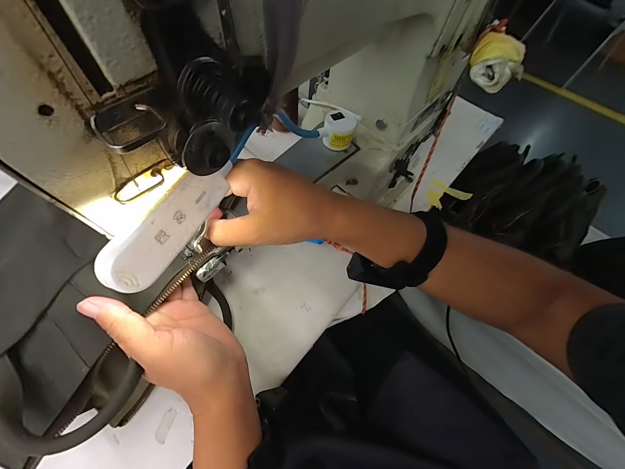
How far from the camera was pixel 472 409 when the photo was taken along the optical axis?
0.405m

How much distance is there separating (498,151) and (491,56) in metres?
0.495

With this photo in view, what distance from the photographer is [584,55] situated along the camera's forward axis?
1.641 meters

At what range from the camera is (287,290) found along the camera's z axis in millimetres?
374

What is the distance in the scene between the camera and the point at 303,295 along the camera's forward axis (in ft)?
1.224

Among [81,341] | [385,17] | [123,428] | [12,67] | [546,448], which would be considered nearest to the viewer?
[12,67]

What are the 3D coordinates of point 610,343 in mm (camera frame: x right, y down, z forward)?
(231, 85, 204)

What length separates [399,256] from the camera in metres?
0.251

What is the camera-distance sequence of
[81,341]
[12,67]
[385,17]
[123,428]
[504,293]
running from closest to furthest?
[12,67] → [385,17] → [81,341] → [504,293] → [123,428]

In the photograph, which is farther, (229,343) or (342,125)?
(342,125)

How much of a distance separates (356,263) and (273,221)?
0.450 ft

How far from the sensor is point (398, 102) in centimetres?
29.3

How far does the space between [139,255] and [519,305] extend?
1.018ft

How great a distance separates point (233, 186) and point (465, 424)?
46.2 cm

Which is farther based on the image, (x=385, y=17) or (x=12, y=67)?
(x=385, y=17)

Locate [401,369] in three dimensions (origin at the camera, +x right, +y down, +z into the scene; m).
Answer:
(0.148, 0.225, 0.437)

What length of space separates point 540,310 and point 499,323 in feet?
0.128

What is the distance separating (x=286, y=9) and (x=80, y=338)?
0.882 feet

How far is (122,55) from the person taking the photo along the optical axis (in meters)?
0.085

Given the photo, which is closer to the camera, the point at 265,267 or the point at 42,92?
the point at 42,92

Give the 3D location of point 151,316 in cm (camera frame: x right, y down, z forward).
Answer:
(-14.0, 7.1, 22.8)

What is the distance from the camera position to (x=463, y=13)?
0.742 feet

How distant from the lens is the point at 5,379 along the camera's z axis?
0.200 meters
